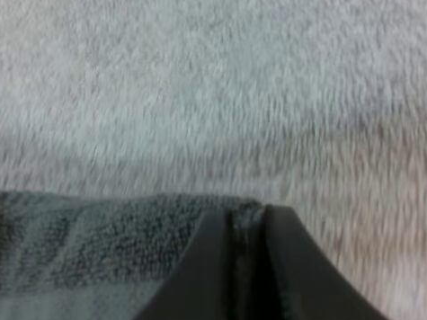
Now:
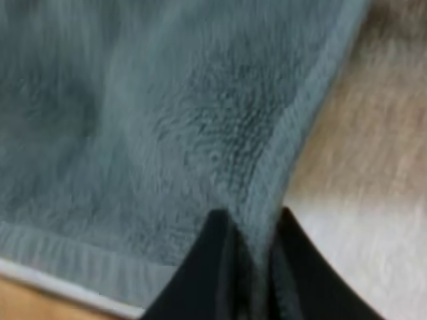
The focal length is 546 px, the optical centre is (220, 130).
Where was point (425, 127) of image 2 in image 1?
out of view
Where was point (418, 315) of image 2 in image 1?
out of view
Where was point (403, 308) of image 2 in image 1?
out of view
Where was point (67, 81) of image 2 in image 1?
out of view
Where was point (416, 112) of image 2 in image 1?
out of view
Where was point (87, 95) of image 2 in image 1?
out of view
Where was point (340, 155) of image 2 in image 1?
out of view
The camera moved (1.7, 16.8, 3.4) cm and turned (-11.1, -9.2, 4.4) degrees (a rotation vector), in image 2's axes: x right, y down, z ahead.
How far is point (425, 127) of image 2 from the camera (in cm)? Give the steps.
Same point in image 1: out of view, so can't triangulate
Depth ≈ 18.2 cm
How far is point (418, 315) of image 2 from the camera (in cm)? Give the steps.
Same point in image 1: out of view, so can't triangulate
Depth ≈ 19.4 cm
